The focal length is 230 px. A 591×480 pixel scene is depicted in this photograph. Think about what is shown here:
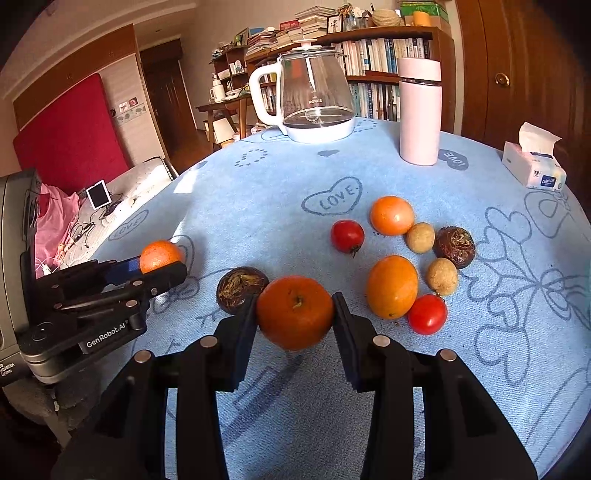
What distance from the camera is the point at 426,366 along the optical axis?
2.51 inches

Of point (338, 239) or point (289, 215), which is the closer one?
point (338, 239)

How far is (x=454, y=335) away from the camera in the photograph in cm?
12.1

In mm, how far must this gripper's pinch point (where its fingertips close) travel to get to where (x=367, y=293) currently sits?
51

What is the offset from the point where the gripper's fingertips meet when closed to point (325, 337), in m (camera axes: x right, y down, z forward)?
(0.021, 0.028, 0.014)

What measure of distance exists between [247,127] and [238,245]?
2.228 meters

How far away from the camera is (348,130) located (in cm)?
39.3

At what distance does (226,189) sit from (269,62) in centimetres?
180.6

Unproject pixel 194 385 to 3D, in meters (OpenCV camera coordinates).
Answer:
(-0.030, 0.043, 0.053)

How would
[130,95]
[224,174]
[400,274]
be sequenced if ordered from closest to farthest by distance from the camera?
[400,274] → [224,174] → [130,95]

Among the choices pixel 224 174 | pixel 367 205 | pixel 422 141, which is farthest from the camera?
pixel 224 174

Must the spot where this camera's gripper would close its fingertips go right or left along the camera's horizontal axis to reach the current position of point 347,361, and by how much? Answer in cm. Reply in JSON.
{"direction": "right", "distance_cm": 2.0}

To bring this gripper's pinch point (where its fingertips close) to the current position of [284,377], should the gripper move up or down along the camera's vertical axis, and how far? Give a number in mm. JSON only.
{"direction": "down", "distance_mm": 50}

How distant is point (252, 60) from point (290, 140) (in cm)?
169.9

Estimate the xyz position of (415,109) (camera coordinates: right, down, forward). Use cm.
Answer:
(16.7, -18.1, 23.9)

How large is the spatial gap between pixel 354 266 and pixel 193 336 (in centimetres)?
14.2

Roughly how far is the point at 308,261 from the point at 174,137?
4.976m

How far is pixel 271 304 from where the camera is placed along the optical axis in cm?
10.2

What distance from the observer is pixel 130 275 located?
0.160 meters

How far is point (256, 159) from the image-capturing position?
1.184ft

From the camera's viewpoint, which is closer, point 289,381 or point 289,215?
point 289,381

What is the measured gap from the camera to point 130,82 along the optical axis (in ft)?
6.739

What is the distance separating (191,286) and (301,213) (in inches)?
5.34

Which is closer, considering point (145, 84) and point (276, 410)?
point (276, 410)

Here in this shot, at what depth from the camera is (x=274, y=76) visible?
149.6 cm

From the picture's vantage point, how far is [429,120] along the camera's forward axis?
9.46 inches

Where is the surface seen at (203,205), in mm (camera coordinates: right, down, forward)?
(-122, -50, 290)
